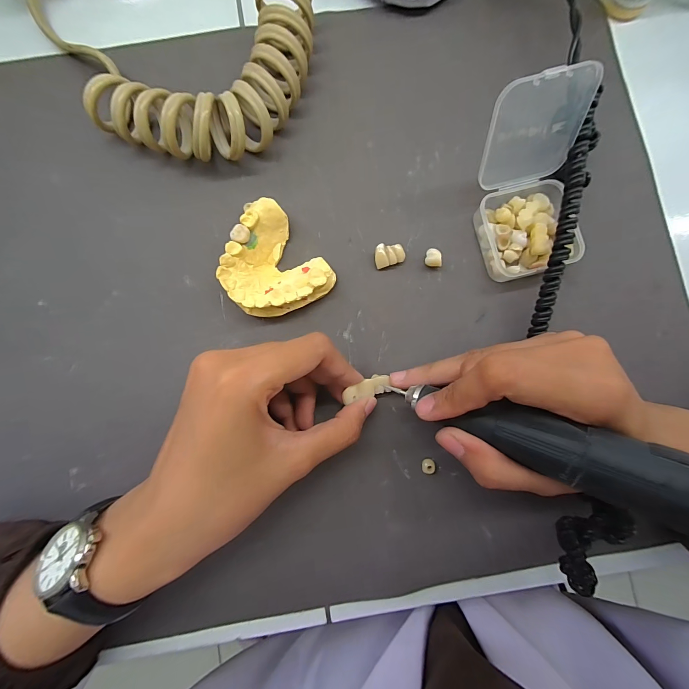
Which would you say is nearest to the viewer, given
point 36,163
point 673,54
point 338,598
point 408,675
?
point 408,675

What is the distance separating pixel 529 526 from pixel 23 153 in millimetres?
411

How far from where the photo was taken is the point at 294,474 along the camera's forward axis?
15.4 centimetres

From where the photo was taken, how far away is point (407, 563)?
19.5 cm

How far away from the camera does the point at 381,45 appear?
22.2 centimetres

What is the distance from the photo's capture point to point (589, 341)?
0.142 m

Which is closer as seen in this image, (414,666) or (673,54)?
(414,666)

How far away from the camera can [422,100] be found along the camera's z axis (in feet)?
0.724

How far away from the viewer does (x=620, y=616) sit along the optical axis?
0.224 metres

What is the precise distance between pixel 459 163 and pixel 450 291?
0.090 metres

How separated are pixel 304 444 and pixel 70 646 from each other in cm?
14.2

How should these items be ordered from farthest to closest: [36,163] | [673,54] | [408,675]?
1. [673,54]
2. [36,163]
3. [408,675]

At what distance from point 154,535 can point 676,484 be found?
205 millimetres

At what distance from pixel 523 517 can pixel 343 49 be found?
0.331 m

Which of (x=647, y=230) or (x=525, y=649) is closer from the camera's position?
(x=525, y=649)

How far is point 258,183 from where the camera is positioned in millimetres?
217

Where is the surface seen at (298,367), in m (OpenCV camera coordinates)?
(-0.021, 0.011, 0.145)

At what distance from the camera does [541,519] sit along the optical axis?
0.188 meters

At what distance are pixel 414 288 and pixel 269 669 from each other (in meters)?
0.293

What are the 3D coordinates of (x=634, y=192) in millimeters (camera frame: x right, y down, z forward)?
(203, -106, 221)

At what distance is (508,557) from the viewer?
193 mm

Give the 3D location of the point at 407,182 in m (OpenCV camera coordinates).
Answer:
(0.043, -0.112, 0.217)
